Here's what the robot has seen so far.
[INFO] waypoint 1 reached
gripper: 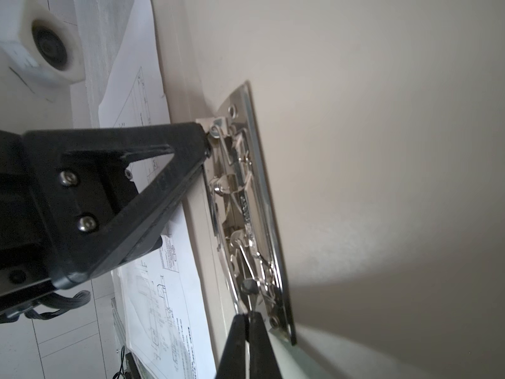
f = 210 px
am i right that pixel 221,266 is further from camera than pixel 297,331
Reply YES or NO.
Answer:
YES
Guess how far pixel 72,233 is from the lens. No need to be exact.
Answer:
4 inches
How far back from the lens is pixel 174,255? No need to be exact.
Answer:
7 inches
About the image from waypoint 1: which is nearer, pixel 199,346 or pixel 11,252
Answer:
Pixel 11,252
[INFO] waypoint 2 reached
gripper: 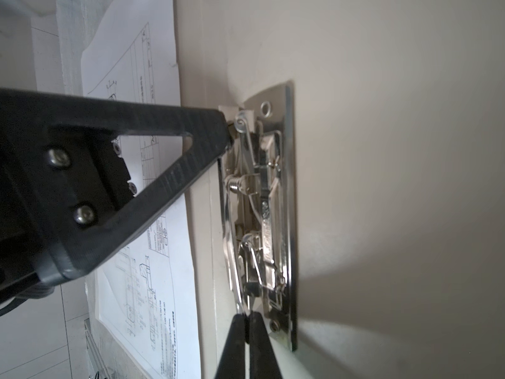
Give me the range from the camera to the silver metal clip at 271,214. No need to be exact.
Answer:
4 inches
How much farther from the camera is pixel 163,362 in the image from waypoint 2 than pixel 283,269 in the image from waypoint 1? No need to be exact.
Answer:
4 inches
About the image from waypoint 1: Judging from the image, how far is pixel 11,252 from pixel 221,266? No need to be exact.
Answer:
4 inches
